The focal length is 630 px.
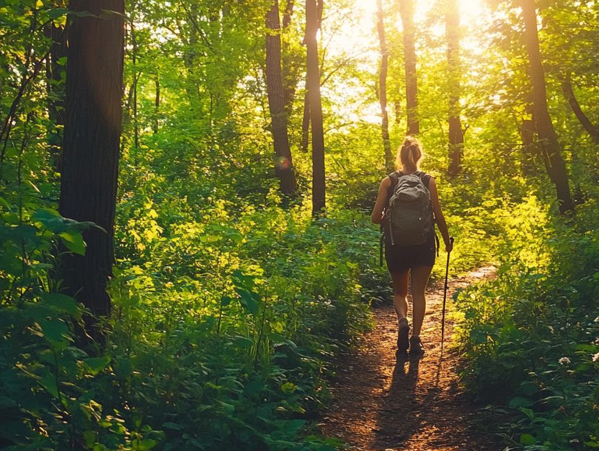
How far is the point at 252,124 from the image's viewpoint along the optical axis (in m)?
23.0

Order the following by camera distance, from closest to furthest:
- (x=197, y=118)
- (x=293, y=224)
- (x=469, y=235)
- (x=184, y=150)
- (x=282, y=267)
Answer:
(x=282, y=267) → (x=293, y=224) → (x=469, y=235) → (x=184, y=150) → (x=197, y=118)

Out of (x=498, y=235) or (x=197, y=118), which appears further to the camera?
(x=197, y=118)

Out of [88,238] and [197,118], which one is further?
[197,118]

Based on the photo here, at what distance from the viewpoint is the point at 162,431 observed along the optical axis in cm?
337

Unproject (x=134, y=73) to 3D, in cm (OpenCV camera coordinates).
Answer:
(-537, -495, 2114)

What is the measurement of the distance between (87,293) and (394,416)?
9.38 feet

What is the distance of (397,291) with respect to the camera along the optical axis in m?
7.36

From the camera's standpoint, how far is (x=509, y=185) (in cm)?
1990

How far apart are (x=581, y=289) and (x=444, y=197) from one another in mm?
13666

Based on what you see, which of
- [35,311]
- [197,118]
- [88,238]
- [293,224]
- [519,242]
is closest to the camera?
[35,311]

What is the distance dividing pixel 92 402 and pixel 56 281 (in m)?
1.04

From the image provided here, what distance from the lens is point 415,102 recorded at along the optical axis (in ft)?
73.2

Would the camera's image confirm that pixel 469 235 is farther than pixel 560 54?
Yes

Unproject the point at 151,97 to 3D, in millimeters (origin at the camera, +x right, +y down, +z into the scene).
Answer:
(-12515, -10843, 54772)

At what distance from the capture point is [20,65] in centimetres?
601

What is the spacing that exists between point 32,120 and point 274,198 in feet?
31.1

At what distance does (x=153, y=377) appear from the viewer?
12.7ft

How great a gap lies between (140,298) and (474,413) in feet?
10.0

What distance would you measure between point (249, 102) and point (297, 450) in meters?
23.3

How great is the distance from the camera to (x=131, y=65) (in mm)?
19197

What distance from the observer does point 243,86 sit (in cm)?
2621

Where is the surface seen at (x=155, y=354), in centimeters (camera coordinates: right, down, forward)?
(-90, 81, 395)
